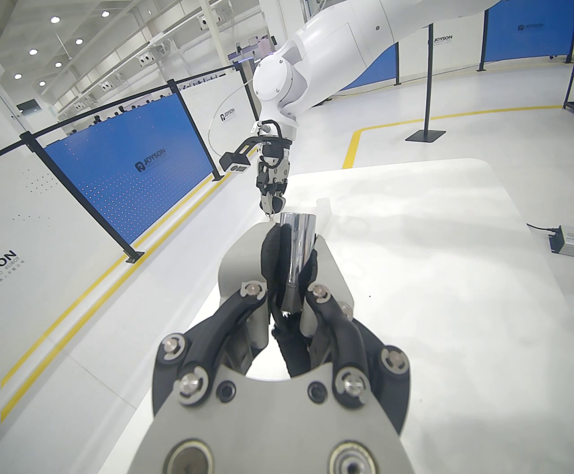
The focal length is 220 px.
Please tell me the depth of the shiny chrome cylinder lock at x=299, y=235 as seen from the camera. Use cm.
~11.1 cm
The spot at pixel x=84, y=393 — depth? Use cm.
~103.9 cm
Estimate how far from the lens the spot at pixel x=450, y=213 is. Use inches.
~17.4 in
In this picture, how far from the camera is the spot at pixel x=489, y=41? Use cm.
~310.1 cm
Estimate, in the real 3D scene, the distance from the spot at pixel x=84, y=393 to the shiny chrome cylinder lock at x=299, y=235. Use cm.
~159.9 cm
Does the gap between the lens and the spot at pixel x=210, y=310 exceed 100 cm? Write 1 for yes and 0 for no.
0
